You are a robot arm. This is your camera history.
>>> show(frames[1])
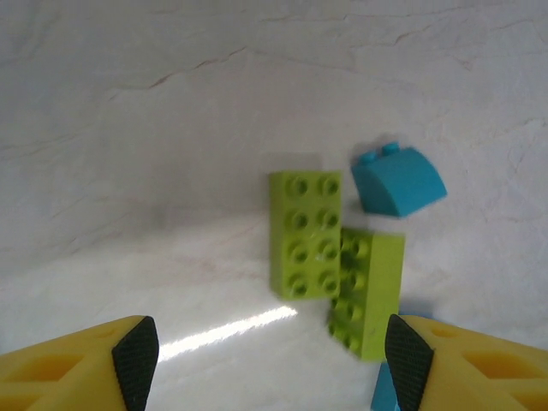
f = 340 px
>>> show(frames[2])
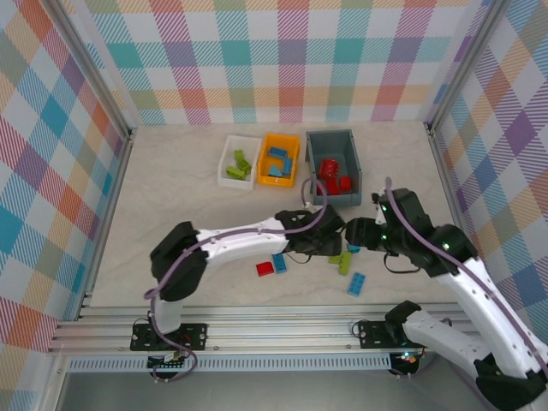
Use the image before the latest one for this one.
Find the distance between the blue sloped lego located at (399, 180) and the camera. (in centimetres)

About 16.9 cm.

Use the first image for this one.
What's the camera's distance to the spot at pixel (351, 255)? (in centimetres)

About 17.5 cm.

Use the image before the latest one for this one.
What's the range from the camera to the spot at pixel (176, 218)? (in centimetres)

About 16.2 cm.

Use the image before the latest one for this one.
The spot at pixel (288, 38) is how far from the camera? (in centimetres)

About 17.4 cm.

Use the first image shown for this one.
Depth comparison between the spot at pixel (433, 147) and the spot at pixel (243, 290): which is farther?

The spot at pixel (433, 147).

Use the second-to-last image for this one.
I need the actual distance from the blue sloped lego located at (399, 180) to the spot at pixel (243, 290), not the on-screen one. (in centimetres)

About 9.7 cm.

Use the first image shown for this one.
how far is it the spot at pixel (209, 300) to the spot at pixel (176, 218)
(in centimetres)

About 4.5 cm.

